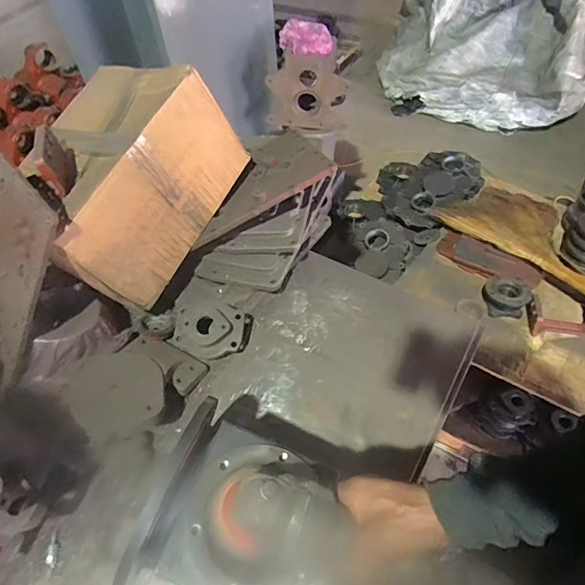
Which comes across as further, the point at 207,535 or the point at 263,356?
the point at 263,356

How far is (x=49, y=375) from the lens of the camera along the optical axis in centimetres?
70.1

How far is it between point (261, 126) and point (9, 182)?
0.964 m

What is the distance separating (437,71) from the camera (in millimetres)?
2195

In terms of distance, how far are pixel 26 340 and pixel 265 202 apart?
17.77 inches

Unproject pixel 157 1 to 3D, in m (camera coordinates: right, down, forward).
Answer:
(-0.324, -0.697, 1.058)

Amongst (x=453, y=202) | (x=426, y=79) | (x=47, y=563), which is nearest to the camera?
(x=47, y=563)

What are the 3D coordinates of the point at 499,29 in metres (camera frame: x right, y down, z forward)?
(1.005, -1.276, 2.141)

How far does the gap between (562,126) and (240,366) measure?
216.4 cm

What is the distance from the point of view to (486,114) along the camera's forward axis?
215.5cm

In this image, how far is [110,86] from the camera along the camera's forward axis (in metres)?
0.823

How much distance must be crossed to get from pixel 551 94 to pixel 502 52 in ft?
1.118

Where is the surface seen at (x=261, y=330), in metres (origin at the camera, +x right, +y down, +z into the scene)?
(-0.057, 0.069, 0.809)

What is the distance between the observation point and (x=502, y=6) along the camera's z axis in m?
2.230

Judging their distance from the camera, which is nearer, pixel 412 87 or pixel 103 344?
pixel 103 344

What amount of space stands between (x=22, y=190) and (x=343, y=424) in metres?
0.592

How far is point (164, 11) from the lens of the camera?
3.547ft

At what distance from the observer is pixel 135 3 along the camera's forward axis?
131.6 centimetres

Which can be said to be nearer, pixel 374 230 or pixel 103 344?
pixel 103 344

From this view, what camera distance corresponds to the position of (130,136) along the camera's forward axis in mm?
690

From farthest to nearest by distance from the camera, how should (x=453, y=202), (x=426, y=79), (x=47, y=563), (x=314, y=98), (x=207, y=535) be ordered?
(x=426, y=79) > (x=453, y=202) > (x=314, y=98) > (x=47, y=563) > (x=207, y=535)

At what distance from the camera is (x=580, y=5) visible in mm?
1965

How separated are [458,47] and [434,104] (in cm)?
30.2
